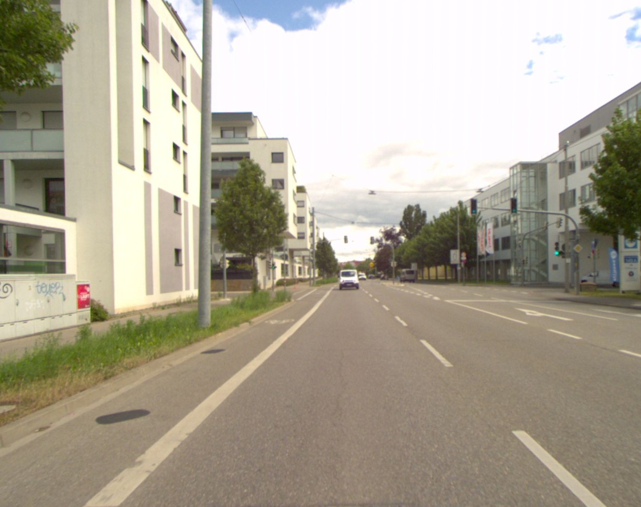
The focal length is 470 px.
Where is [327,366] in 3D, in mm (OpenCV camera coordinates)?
(169, 2057, 8342)

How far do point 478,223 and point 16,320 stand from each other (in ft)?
205

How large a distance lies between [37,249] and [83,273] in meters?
3.82

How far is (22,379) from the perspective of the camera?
7217mm

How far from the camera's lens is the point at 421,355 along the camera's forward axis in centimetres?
874

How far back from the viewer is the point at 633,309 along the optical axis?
17288 mm

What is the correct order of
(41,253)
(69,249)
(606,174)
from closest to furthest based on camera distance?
(69,249), (41,253), (606,174)

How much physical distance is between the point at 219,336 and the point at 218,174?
1568 inches

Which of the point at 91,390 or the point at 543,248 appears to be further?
the point at 543,248

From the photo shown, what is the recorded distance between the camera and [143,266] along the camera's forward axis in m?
21.3

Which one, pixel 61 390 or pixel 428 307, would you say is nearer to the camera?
pixel 61 390

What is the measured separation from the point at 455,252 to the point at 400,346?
58619 mm

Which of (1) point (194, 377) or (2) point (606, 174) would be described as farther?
(2) point (606, 174)

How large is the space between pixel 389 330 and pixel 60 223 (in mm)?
12797

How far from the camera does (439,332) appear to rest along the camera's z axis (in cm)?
1165

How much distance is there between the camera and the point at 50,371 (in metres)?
7.07

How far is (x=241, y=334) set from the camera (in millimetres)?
13698

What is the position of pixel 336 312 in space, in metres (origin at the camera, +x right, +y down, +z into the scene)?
(0.75, 2.58, 20.00)

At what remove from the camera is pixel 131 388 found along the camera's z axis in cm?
708

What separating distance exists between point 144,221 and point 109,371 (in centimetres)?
1470

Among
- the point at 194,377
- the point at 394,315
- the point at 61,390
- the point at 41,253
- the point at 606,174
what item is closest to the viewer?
the point at 61,390

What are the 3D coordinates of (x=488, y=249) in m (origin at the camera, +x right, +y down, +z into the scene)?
(25.36, -0.46, 68.35)

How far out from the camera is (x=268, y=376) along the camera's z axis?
768cm
